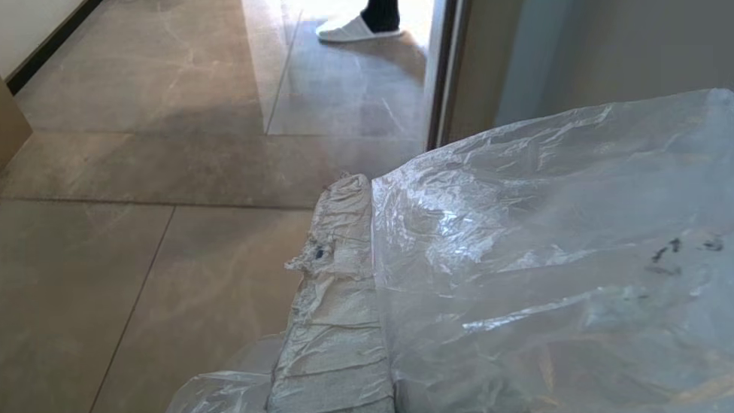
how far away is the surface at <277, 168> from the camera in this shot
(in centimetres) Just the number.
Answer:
111.9
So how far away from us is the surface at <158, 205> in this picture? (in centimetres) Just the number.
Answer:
102.4
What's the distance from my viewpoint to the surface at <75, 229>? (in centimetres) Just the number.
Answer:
97.2
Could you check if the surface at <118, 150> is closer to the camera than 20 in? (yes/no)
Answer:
no
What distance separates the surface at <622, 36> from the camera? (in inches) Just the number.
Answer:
22.6
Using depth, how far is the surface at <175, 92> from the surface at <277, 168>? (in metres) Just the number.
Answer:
0.459
